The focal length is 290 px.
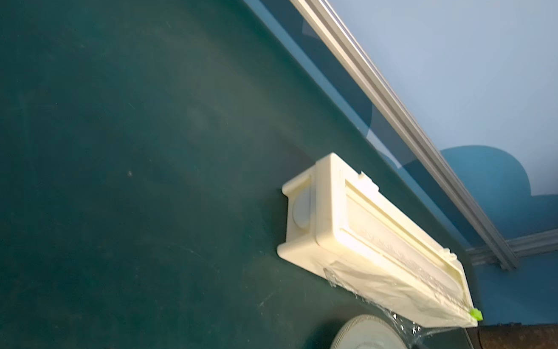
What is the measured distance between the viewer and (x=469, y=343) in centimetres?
55.3

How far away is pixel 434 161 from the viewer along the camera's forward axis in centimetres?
56.0

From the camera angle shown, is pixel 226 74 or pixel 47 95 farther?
pixel 226 74

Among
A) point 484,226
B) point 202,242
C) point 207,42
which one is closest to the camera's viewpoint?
point 202,242

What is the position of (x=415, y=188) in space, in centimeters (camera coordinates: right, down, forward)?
(29.7, 3.0, 63.9)

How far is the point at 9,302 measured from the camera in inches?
5.55

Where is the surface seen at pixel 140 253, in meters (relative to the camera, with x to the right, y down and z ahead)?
(-0.098, 0.053, 0.195)

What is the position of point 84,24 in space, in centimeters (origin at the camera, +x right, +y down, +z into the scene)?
(-15.8, -11.4, 22.6)

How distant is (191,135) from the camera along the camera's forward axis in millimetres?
262

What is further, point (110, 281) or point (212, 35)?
point (212, 35)

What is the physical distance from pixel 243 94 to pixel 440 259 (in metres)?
0.346

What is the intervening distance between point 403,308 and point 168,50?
1.337 feet

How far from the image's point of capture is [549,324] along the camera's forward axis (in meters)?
0.553

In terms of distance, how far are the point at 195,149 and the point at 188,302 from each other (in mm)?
122

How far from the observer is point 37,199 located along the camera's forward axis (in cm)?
16.4

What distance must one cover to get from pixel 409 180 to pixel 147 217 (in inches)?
22.41

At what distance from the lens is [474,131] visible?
573mm

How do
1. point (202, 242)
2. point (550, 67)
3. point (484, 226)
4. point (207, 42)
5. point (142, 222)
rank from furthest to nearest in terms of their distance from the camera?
1. point (484, 226)
2. point (550, 67)
3. point (207, 42)
4. point (202, 242)
5. point (142, 222)

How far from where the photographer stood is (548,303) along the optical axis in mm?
671

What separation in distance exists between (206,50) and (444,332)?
549mm

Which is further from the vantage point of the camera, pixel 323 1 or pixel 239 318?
pixel 323 1

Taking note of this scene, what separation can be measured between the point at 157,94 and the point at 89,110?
6.1 centimetres

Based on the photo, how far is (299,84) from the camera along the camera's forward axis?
435mm
